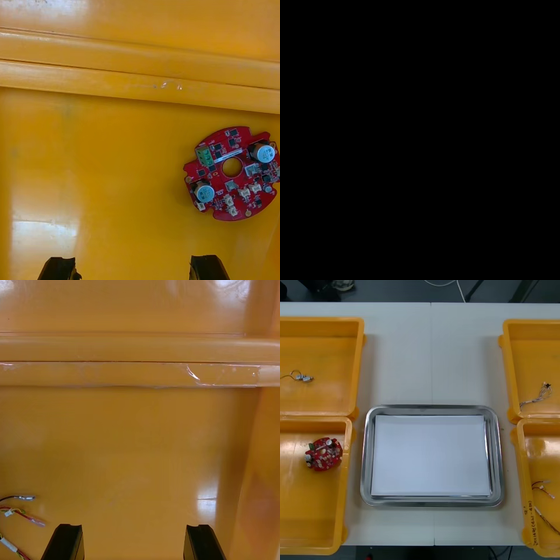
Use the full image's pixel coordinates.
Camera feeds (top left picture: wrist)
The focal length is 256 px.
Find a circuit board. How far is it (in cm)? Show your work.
Location: (233, 173)
Edge pixels: (219, 130), (249, 217)
Size in the image = sqrt((249 - 219)**2 + (217 - 130)**2) = 92 px
True size ~ 8.9 cm
Distance = focal length * true size / size in the image = 256 * 8.9 / 92 = 24.8 cm
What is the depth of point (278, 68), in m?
0.15
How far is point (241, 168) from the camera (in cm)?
23.6
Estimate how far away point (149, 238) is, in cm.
26.6
